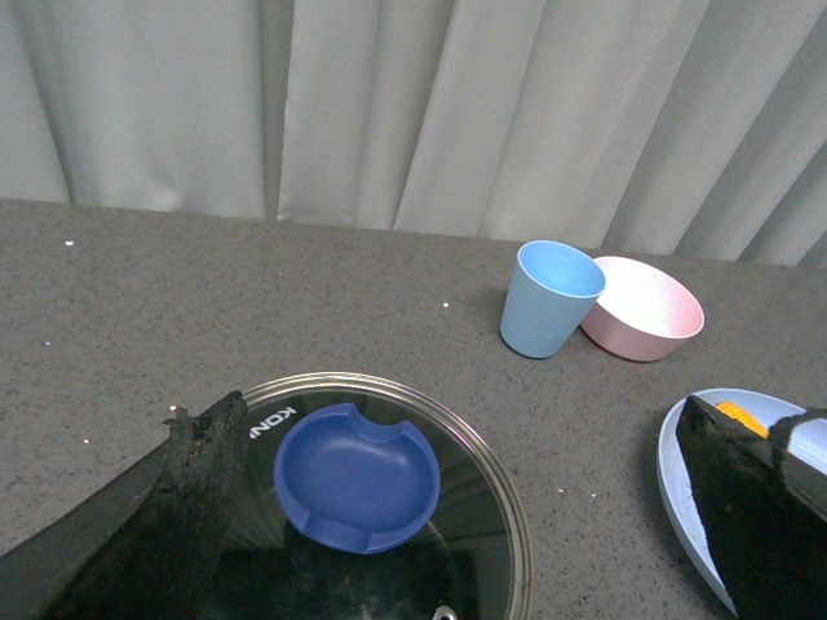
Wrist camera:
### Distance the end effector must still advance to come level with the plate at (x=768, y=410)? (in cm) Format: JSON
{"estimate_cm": 24.8}

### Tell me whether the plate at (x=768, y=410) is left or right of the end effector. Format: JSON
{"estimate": "right"}

